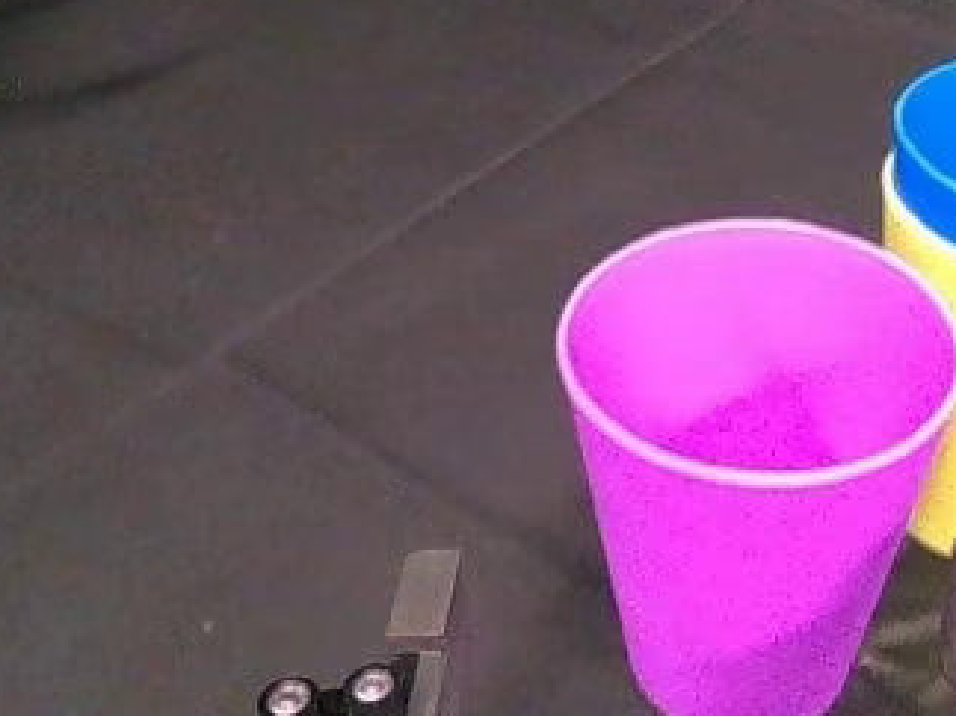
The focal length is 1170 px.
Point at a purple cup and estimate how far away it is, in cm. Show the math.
Pixel: (762, 371)
Endpoints: (728, 221), (839, 690)
Apparent span = √((839 − 728)² + (690 − 221)²) = 482 px
Actual span ≈ 8.9 cm
Distance from the camera = focal length × actual span ÷ apparent span = 1170 × 8.9 ÷ 482 = 21.6 cm
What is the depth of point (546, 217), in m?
0.36
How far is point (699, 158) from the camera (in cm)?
38.6
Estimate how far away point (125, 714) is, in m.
0.22
